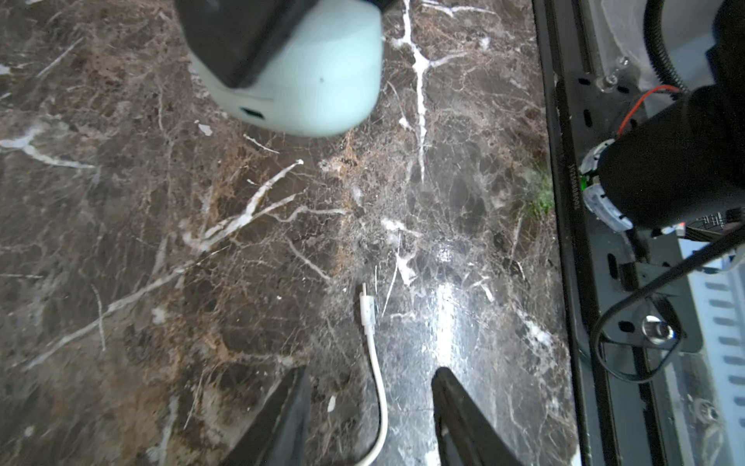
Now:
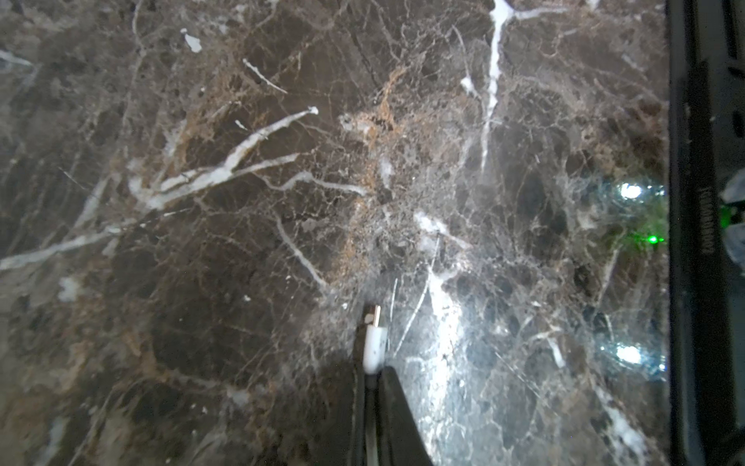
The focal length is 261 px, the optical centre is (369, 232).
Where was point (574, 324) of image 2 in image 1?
[497, 272]
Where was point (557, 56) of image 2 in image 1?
[464, 89]
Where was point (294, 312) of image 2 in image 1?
[312, 300]
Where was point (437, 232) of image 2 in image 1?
[398, 229]
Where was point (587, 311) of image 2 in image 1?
[505, 262]
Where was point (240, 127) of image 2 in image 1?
[251, 183]
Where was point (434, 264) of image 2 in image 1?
[399, 251]
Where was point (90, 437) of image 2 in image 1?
[196, 404]
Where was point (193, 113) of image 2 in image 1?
[216, 180]
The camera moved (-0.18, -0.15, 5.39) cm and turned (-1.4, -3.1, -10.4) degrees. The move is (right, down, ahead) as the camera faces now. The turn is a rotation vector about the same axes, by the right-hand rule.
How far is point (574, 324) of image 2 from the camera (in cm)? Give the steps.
Same point in image 1: (497, 272)
Lens distortion: small
Without the rotation = (497, 272) rotated by (1.4, 3.1, 10.4) degrees = (505, 291)
Parallax in x = 505 - 574 = -69 px
Pixels from centre = 505 - 369 = 136 px
Depth = (focal length * move right - pixels from centre * move ahead) / parallax = (261 * (-0.18) - 136 * 5.39) / (-69) = (-46.98 - 733.04) / (-69) = -780.02 / (-69) = 11.3 cm
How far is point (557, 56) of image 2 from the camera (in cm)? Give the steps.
Same point in image 1: (464, 89)
Lens distortion: small, but non-square pixels can throw off triangulation
Depth: about 15.1 cm
